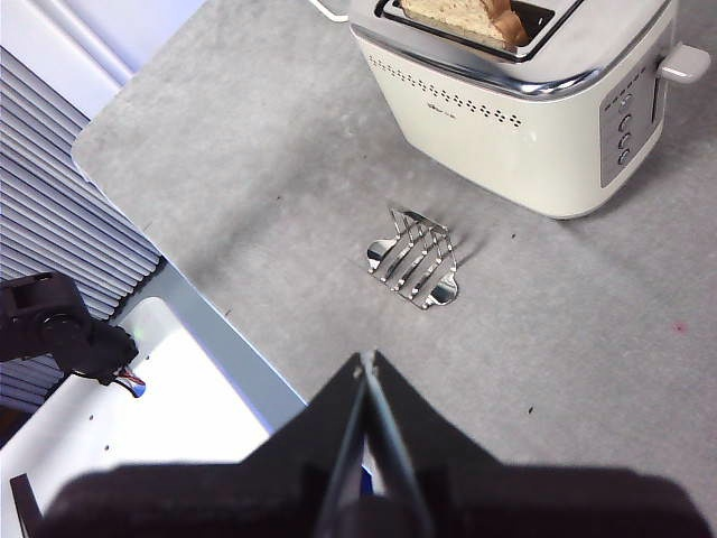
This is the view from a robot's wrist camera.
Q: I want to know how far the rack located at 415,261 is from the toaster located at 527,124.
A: Around 7.6 inches.
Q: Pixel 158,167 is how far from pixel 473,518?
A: Around 31.3 inches.
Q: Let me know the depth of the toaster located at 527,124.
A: Around 14.3 inches.
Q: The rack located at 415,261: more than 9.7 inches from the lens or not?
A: Yes.
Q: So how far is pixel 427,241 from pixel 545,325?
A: Around 5.8 inches.
